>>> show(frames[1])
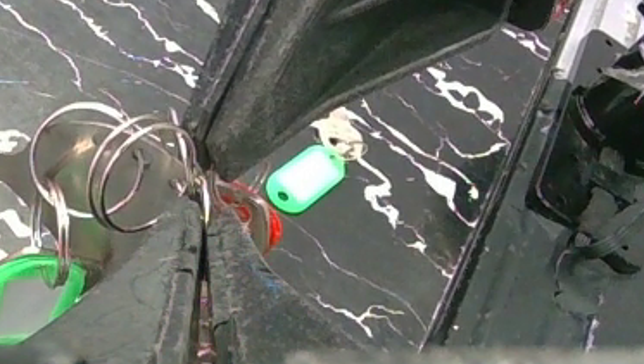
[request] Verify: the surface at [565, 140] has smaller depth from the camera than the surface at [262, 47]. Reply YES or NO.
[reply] NO
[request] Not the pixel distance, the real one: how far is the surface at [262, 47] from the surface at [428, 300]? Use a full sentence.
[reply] From the surface at [262, 47] to the surface at [428, 300] it is 23.4 cm.
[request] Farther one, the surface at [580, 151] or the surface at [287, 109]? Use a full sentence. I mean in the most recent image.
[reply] Of the surface at [580, 151] and the surface at [287, 109], the one sitting further away is the surface at [580, 151].
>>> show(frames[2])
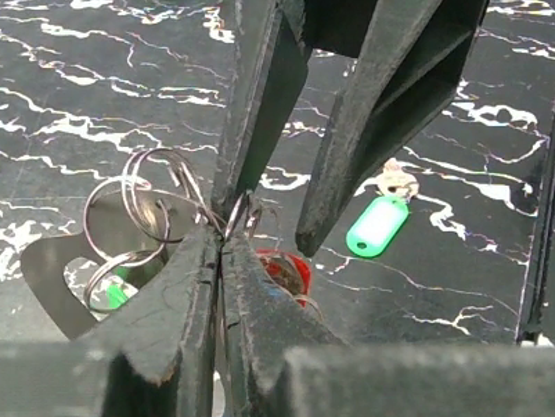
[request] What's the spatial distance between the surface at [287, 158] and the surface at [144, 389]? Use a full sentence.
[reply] The direct distance between the surface at [287, 158] and the surface at [144, 389] works out to 35.7 cm.
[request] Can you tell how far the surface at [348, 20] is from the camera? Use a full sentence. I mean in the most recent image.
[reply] The distance between the lens and the surface at [348, 20] is 17.7 cm.
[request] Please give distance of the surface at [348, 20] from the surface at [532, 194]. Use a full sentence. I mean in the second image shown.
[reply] Taking depth into account, the surface at [348, 20] and the surface at [532, 194] are 24.3 cm apart.
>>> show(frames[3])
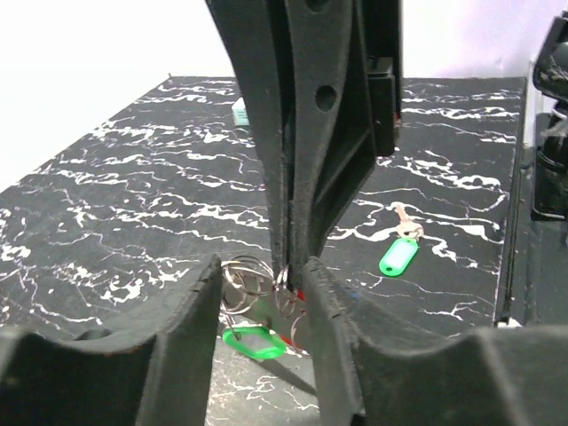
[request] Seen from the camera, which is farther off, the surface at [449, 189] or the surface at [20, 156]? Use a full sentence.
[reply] Of the two, the surface at [449, 189] and the surface at [20, 156], the farther is the surface at [20, 156].
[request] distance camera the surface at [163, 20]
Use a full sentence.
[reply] From the viewpoint of this photo, the surface at [163, 20] is 84.0 cm away.
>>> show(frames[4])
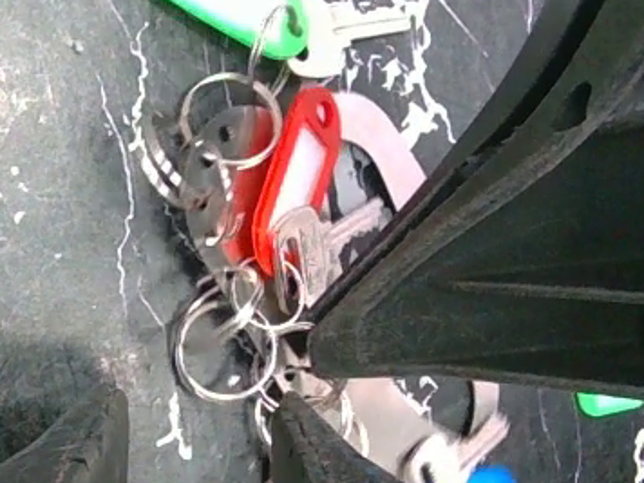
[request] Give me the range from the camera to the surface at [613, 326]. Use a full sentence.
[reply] In this image, the depth of the surface at [613, 326] is roughly 17.4 cm.
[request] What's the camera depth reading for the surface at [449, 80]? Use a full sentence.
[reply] The range from the camera to the surface at [449, 80] is 24.7 cm.
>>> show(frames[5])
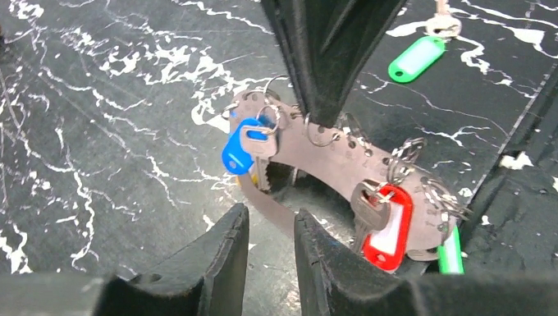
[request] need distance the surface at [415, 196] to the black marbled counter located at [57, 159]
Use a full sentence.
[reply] Going straight from the surface at [415, 196] to the black marbled counter located at [57, 159] covers 30.0 cm.
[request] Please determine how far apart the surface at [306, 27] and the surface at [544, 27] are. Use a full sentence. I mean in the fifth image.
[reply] A straight line from the surface at [306, 27] to the surface at [544, 27] would be 21.9 cm long.
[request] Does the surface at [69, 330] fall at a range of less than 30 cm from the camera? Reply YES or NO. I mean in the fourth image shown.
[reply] YES
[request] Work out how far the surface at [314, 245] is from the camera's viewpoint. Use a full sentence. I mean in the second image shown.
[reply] The distance between the lens and the surface at [314, 245] is 15.0 cm.
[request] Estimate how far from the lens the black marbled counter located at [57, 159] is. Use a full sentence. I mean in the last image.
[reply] The camera sees the black marbled counter located at [57, 159] at a depth of 31.3 cm.
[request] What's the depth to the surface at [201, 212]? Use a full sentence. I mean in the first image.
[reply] Along the camera's viewing axis, the surface at [201, 212] is 13.9 cm out.
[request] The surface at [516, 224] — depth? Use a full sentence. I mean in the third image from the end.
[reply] From the lens, the surface at [516, 224] is about 37.1 cm away.
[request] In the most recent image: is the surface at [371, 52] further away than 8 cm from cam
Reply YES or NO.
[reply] YES
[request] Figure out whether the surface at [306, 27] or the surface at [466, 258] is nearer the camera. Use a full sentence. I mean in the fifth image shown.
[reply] From the camera's viewpoint, the closer of the surface at [466, 258] and the surface at [306, 27] is the surface at [306, 27].
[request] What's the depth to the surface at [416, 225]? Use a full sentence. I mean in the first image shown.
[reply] The z-distance from the camera to the surface at [416, 225] is 37.6 cm.
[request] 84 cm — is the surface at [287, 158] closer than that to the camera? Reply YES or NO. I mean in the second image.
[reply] YES
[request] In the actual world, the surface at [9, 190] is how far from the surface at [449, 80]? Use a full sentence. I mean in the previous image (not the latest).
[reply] The Euclidean distance from the surface at [9, 190] to the surface at [449, 80] measures 14.3 cm.
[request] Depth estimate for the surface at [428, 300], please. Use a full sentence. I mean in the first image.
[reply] Measured from the camera, the surface at [428, 300] is 35.2 cm away.
